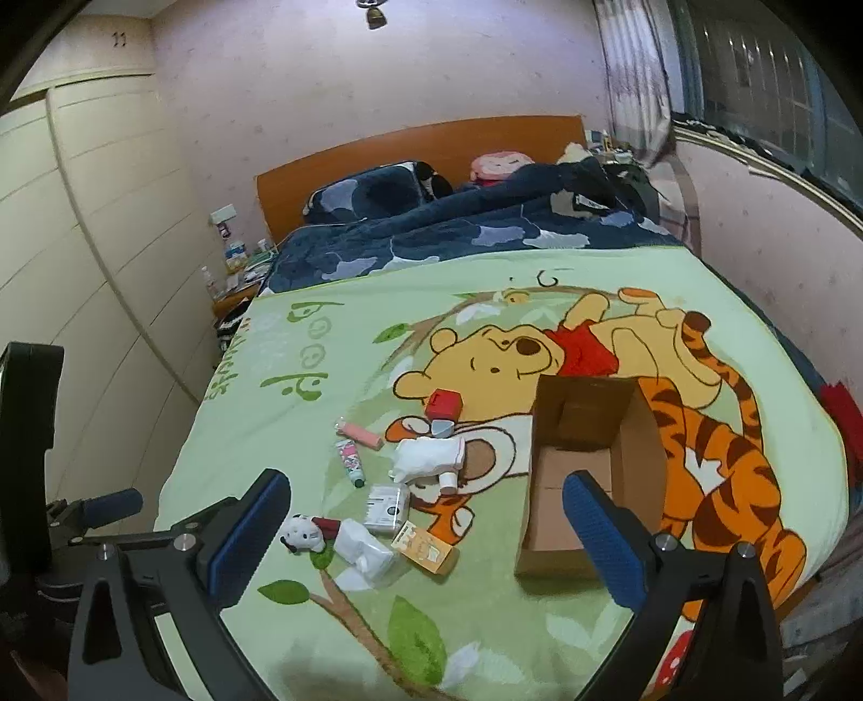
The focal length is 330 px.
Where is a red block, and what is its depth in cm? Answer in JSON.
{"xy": [445, 405], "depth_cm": 59.1}
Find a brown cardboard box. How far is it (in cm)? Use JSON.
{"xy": [594, 424], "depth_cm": 44.7}
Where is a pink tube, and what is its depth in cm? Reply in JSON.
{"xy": [355, 432], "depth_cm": 60.4}
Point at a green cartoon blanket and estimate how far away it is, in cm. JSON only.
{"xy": [474, 327], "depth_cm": 76.5}
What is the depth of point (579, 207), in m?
1.206
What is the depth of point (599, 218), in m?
1.159
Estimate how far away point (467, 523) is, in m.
0.458
